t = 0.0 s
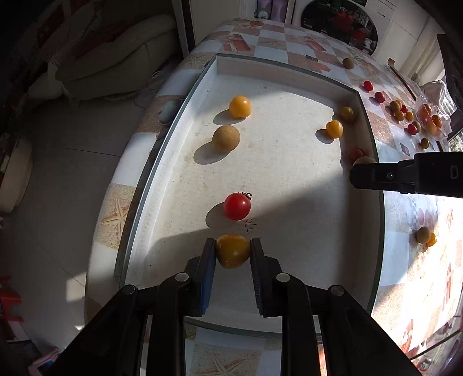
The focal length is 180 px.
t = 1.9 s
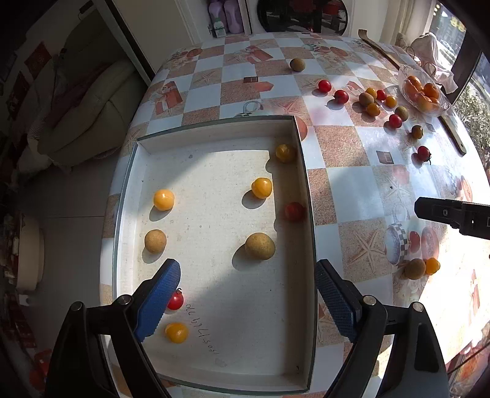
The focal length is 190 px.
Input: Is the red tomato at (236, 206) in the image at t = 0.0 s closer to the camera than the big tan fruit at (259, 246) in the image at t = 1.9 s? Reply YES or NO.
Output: YES
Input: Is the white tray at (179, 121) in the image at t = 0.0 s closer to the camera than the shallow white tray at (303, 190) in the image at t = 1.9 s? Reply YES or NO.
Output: YES
